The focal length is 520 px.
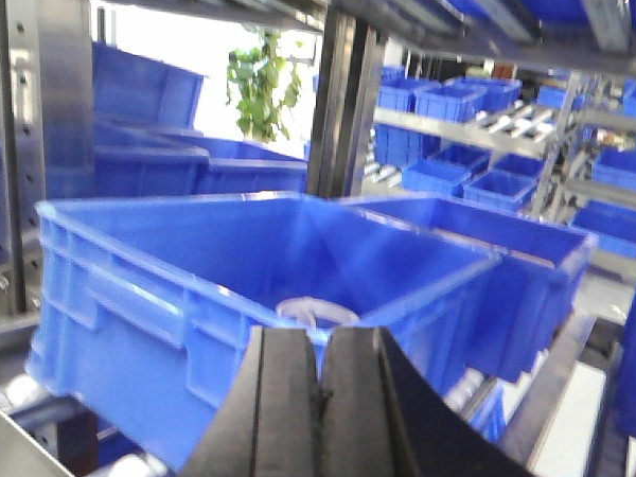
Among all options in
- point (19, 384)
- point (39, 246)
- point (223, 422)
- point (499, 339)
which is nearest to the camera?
point (223, 422)

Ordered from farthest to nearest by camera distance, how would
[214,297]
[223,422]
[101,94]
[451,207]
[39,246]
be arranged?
[101,94] → [451,207] → [39,246] → [214,297] → [223,422]

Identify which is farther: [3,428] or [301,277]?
[301,277]

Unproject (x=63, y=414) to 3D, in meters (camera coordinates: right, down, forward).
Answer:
(-0.247, 0.171, 0.521)

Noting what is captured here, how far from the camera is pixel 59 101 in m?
0.526

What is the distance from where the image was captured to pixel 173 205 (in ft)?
1.920

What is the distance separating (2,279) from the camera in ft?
1.930

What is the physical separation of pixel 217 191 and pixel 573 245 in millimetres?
684

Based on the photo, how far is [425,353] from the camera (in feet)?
1.714

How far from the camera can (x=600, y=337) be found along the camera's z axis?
1037mm

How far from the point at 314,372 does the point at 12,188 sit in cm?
55.7

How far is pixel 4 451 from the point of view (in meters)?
0.418

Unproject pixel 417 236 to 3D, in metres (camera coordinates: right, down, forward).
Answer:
(0.133, -0.003, 0.702)

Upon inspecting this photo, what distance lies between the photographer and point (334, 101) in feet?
3.380

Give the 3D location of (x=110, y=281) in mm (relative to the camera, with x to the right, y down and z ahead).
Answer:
(-155, 32, 398)

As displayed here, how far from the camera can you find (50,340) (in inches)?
19.07

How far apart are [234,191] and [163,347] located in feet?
2.000

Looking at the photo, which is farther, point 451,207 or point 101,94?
point 101,94

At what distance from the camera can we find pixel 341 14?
97.2 cm

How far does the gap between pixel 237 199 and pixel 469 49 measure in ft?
1.886

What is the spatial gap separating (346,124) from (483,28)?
0.305m

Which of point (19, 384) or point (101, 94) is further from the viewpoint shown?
point (101, 94)

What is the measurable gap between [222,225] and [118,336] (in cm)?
25.2
